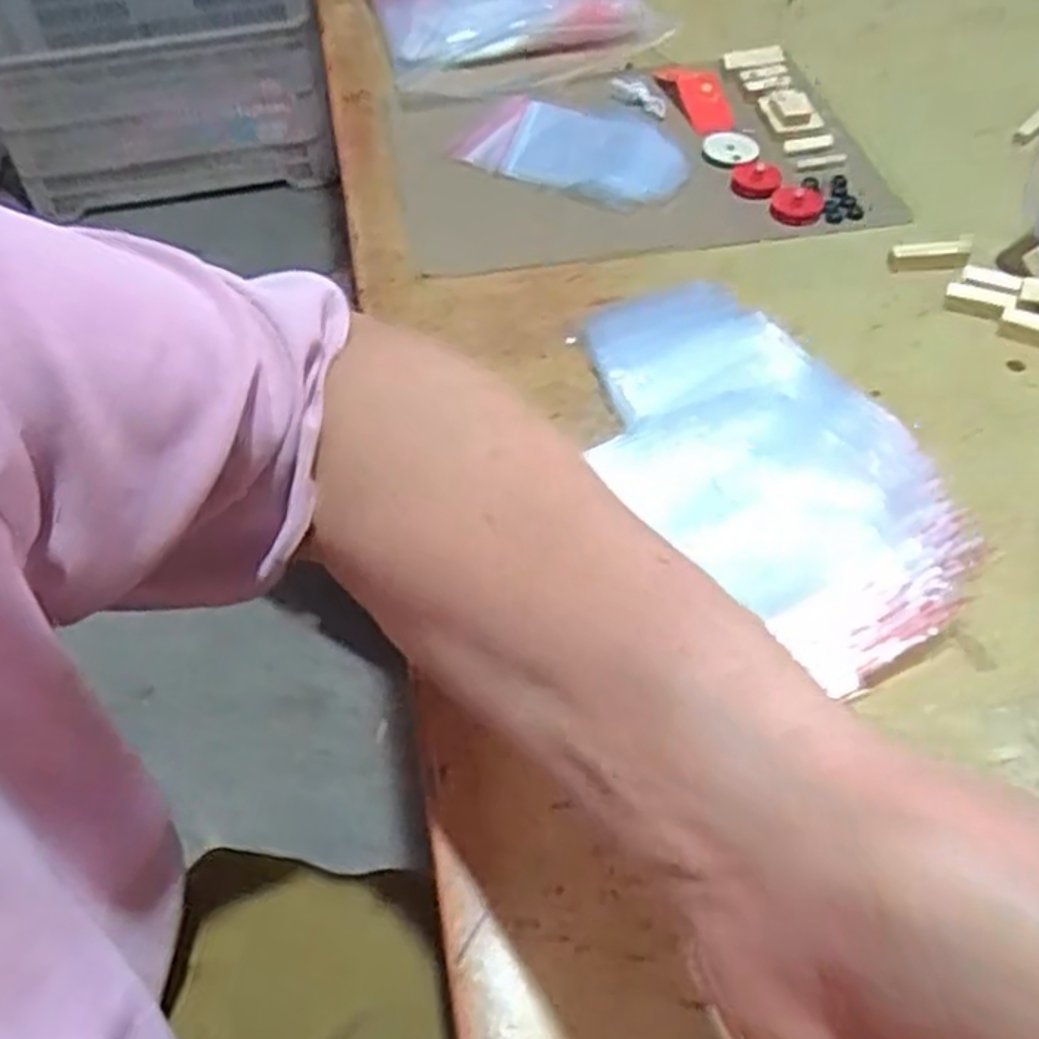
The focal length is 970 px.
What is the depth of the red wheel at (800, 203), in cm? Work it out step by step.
Opposite edges: (769, 205), (824, 205)
Actual span ≈ 3.2 cm
Span in the image = 824 − 769 = 55 px
Distance from the camera = focal length × actual span ÷ span in the image = 970 × 3.2 ÷ 55 = 56.4 cm
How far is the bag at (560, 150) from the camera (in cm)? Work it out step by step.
Opposite edges: (477, 127), (690, 173)
Actual span ≈ 13.8 cm
Span in the image = √((690 − 477)² + (173 − 127)²) = 218 px
Distance from the camera = focal length × actual span ÷ span in the image = 970 × 13.8 ÷ 218 = 61.4 cm
